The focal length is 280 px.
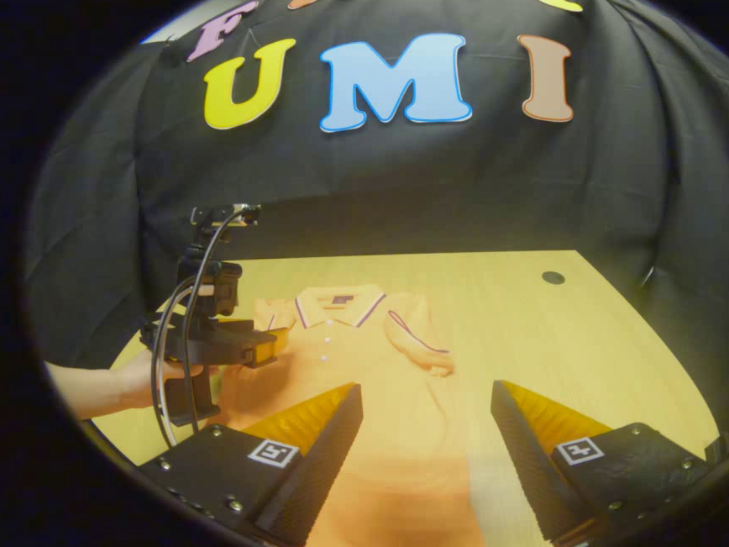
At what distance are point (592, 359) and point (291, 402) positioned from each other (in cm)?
45.1

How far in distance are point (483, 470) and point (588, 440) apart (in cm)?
24.1

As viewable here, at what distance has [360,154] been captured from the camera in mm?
553

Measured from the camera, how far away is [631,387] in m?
0.204

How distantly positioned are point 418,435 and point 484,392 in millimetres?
109

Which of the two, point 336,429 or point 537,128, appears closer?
point 336,429

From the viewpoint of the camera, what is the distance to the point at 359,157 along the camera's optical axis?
55.7 cm

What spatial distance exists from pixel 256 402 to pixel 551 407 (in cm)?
37.2

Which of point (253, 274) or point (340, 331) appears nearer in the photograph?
point (340, 331)

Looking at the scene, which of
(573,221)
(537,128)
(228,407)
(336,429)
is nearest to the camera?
(336,429)

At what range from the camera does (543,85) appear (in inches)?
14.00

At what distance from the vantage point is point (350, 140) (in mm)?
541

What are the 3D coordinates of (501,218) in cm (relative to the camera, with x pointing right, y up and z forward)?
(32.0, 15.0, 56.4)

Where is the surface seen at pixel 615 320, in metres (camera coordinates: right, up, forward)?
(0.443, -0.102, 0.318)

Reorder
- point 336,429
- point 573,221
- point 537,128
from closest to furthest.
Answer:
point 336,429
point 537,128
point 573,221

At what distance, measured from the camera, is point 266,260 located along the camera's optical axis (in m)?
0.734

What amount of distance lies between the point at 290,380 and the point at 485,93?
0.721 metres

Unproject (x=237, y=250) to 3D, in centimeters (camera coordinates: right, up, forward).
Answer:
(-39.2, 7.5, 74.7)

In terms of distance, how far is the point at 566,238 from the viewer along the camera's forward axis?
546 mm

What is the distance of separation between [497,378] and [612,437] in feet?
0.971

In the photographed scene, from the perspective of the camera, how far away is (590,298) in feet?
1.261

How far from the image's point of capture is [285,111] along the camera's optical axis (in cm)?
53.5

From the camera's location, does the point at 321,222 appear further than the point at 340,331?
Yes
